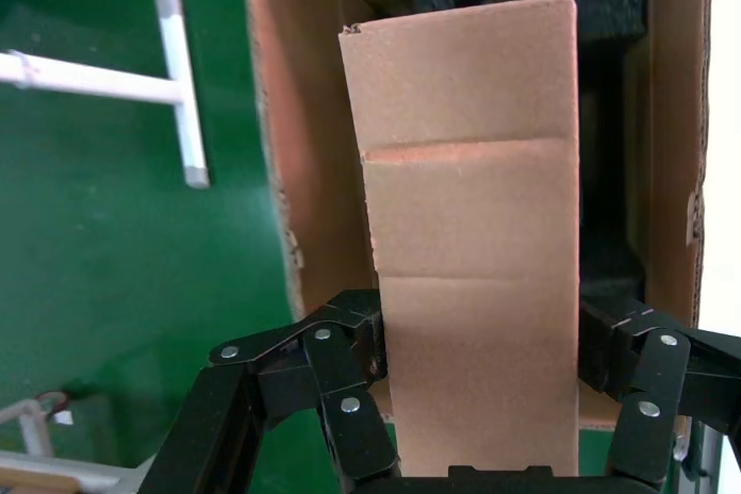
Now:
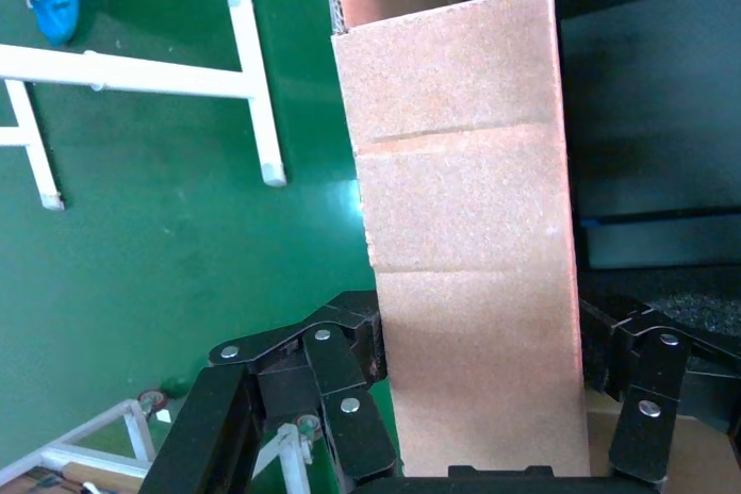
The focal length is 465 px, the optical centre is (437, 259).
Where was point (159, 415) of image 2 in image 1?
[58, 416]
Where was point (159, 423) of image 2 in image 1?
[57, 423]
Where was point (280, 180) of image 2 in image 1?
[203, 183]
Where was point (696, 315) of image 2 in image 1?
hidden
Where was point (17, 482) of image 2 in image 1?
out of view
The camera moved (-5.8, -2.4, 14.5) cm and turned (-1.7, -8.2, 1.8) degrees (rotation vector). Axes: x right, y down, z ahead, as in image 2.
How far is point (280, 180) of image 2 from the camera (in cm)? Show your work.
Same point in image 1: (203, 183)
Lens distortion: small
With the camera's turn undone = (203, 183) rotated by (1.7, 8.2, -1.8) degrees = (278, 180)
Shift in x = 278 - 280 = -2 px, too small to triangulate
Depth ~ 137.4 cm
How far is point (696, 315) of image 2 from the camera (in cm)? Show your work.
Same point in image 1: hidden, so can't triangulate
Depth ~ 33.9 cm
